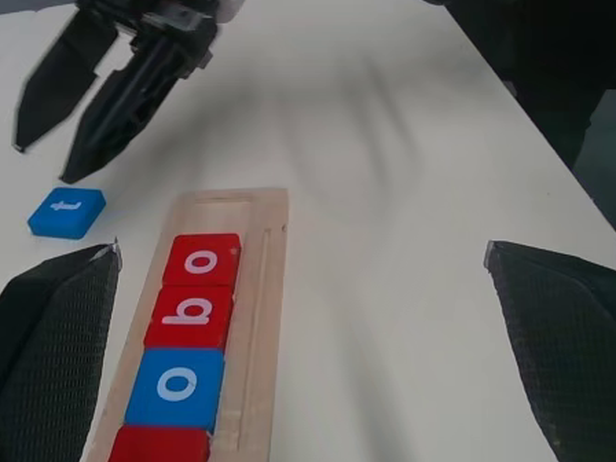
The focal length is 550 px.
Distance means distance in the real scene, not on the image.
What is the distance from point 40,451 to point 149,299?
0.186 metres

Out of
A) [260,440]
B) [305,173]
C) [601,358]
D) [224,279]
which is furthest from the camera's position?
[305,173]

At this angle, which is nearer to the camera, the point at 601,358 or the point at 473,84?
the point at 601,358

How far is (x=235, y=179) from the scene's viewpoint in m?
0.315

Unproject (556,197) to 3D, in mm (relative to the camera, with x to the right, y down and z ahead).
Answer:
(125, -17, 285)

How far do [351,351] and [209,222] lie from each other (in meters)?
0.109

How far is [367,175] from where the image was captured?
0.310 metres

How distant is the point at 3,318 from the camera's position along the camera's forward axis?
67 millimetres

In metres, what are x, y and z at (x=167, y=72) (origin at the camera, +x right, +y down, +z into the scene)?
(-0.066, -0.075, 0.249)

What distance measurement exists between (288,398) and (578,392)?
141 millimetres

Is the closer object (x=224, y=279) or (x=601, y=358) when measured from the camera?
(x=601, y=358)

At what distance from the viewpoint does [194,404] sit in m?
0.199

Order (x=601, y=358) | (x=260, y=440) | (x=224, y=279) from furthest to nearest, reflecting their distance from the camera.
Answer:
(x=224, y=279) → (x=260, y=440) → (x=601, y=358)

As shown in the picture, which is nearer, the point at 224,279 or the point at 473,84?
the point at 224,279

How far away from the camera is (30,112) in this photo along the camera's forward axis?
26.2 cm

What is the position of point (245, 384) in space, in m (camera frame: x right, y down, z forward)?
(-0.024, 0.059, 0.211)

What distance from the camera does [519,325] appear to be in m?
0.098

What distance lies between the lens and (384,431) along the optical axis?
0.651 feet

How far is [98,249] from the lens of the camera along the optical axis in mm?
96

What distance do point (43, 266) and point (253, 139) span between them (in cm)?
26.8

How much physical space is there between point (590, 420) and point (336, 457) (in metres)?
0.129

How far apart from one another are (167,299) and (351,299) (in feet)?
0.267

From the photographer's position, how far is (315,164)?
12.64 inches
